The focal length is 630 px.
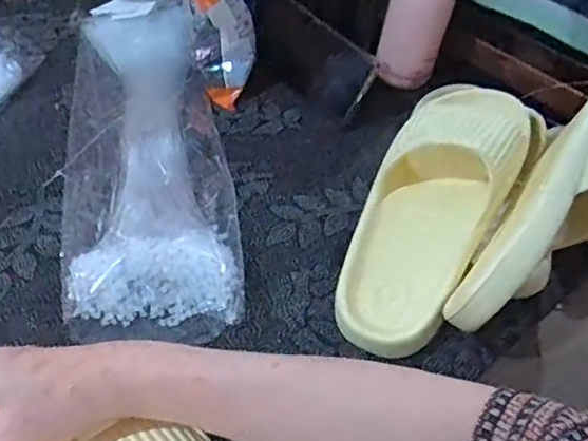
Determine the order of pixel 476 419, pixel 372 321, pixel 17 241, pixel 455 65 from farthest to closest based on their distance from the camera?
1. pixel 455 65
2. pixel 17 241
3. pixel 372 321
4. pixel 476 419

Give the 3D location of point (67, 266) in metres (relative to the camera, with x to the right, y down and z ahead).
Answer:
(-0.174, 0.035, 0.480)

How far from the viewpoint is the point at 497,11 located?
0.66m

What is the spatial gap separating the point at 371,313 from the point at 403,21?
33.8cm

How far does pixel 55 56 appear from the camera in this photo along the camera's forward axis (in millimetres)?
698

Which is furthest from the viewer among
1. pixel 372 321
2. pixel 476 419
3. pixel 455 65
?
pixel 455 65

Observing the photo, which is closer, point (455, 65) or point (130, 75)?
point (130, 75)

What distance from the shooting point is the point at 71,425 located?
13.40 inches

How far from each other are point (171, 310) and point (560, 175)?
11.66 inches

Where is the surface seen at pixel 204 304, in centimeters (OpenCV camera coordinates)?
(-6.7, 6.3, 47.1)

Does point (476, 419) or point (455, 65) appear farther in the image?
point (455, 65)

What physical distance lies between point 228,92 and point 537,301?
364 mm

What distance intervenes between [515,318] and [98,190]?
36.2 centimetres

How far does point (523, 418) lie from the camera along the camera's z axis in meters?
0.31

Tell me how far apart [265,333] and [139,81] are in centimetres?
33.6

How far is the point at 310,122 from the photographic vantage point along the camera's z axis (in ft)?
2.14

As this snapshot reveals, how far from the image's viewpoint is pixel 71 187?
556mm

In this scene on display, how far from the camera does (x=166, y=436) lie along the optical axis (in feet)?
1.20

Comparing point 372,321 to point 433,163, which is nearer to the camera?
point 372,321

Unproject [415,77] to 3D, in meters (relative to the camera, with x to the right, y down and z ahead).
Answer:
(0.131, -0.155, 0.686)

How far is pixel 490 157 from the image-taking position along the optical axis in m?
0.47

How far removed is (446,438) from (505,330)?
182 mm

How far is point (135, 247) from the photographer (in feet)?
1.56
